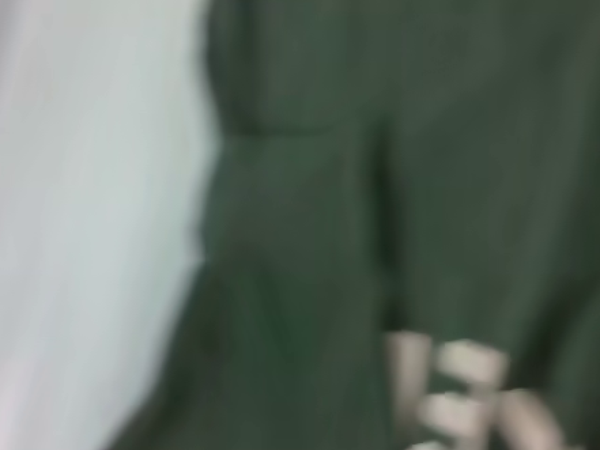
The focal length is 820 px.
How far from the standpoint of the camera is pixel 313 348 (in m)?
0.340

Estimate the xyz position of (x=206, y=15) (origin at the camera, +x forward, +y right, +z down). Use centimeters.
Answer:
(47.5, -5.3, -11.8)

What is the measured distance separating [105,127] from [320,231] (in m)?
0.252

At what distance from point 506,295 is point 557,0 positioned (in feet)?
0.355

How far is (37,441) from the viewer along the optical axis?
51.8cm

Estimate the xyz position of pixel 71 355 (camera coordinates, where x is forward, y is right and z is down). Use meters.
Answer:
(0.513, -0.141, 0.081)

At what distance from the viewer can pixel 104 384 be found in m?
0.473

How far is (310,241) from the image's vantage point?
0.357 metres

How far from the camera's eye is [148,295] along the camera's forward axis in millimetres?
461

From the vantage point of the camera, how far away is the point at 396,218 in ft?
1.078

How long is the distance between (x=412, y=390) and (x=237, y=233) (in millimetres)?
128

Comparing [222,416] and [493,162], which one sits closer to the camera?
[493,162]

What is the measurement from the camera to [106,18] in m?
0.594

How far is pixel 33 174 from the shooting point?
0.626m

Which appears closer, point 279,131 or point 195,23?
point 279,131

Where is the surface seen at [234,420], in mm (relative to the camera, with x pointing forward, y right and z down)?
(363, -29, 87)

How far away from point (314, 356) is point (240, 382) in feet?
0.152

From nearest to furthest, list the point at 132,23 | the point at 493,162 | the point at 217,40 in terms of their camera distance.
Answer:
1. the point at 493,162
2. the point at 217,40
3. the point at 132,23

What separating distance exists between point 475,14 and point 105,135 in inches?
11.87

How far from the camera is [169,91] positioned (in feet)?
1.646

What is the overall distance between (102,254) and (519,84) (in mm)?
302

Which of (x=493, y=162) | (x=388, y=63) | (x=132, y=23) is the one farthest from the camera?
(x=132, y=23)
